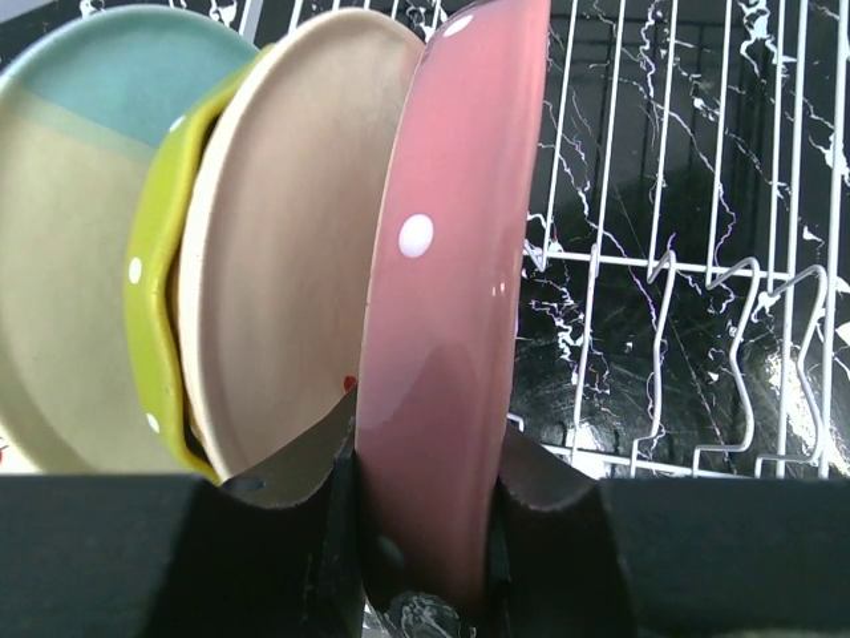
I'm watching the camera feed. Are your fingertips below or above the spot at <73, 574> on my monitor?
Above.
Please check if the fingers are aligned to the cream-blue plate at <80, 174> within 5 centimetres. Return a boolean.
False
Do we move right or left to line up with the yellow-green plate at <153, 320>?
Left.
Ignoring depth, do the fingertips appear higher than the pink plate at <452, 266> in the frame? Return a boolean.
False.
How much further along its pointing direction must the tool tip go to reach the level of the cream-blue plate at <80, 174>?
6.5 centimetres.
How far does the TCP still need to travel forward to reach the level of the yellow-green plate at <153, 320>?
1.0 centimetres.
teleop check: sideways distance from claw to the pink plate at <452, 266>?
Right: 0.6 centimetres.
